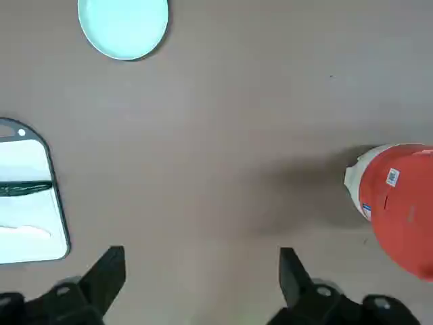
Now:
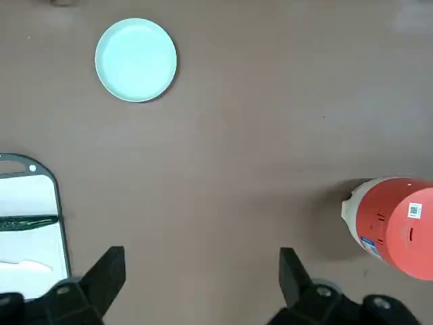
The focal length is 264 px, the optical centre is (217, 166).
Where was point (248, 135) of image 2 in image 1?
[248, 97]
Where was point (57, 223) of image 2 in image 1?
[52, 189]
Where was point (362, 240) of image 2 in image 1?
[364, 208]
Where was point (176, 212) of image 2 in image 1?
[172, 178]
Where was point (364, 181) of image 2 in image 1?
[371, 147]
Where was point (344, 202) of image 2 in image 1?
[348, 169]
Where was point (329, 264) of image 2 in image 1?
[329, 232]
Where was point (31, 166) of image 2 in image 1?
[20, 131]
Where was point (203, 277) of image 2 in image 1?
[200, 244]
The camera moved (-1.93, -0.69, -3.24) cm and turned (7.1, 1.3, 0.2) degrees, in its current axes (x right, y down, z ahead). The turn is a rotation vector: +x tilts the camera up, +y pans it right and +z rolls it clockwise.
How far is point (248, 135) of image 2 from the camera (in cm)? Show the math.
Match in image 1: (248, 97)
Lens distortion: small
Corrected for the turn = (248, 97) rotated by (-7.1, -1.3, -0.2) degrees = (241, 131)
Shift in x = 241 − 248 = -7 px, too small to triangulate
Depth ≈ 61.4 cm
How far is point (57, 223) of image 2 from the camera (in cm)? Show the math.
Match in image 1: (52, 189)
Lens distortion: small
Corrected for the turn = (52, 189) rotated by (-7.1, -1.3, -0.2) degrees = (40, 224)
Shift in x = 40 − 57 = -17 px
Pixels from centre = 40 − 217 = -177 px
Depth = (focal length × move right − pixels from centre × move ahead) ÷ shift = (264 × (-1.93) − (-177) × (-3.24)) ÷ (-17) = (-509.52 − 573.48) ÷ (-17) = -1083 ÷ (-17) = 63.7 cm
